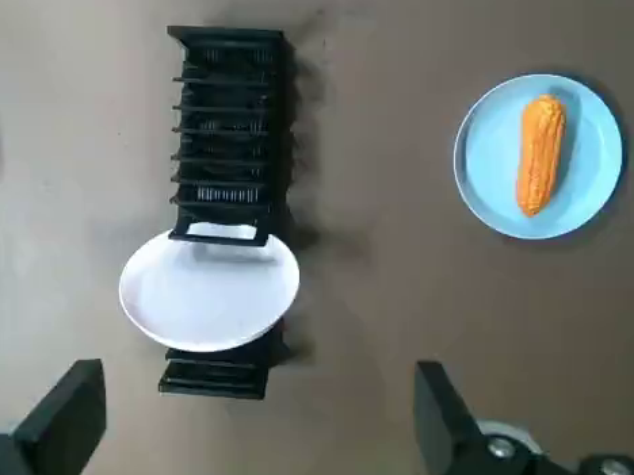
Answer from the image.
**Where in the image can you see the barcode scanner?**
I can't spot any barcode scanner.

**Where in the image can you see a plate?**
<485, 187>

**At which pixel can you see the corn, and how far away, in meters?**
<537, 152>, 0.56 m

